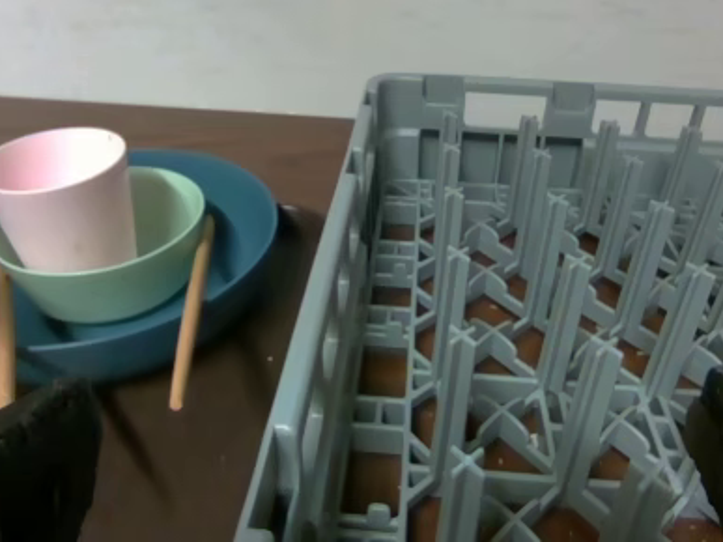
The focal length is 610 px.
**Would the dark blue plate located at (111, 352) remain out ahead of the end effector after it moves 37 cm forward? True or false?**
False.

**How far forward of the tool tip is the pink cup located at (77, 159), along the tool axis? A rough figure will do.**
25 cm.

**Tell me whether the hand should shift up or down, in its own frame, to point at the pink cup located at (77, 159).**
Down.

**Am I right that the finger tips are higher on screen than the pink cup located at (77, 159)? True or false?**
False.

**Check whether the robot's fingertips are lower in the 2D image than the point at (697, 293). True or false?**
True.

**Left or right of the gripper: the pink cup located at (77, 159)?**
Left.

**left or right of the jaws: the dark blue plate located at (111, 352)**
Left.

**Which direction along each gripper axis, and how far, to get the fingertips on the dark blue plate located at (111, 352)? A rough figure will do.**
Left 13 cm; down 11 cm; forward 15 cm.

